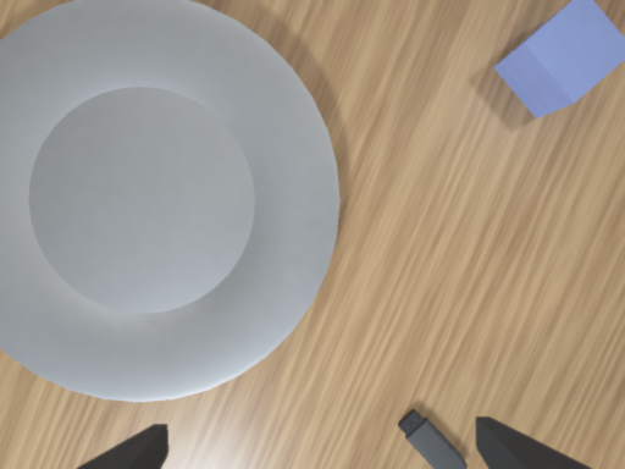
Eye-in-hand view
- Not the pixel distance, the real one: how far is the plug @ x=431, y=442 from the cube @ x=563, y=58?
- 224 millimetres
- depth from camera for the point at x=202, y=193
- 274 millimetres
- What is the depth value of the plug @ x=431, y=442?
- 278 millimetres
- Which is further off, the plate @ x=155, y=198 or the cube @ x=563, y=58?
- the plate
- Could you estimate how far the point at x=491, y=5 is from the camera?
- 273 millimetres
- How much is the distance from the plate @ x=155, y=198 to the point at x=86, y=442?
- 155 millimetres
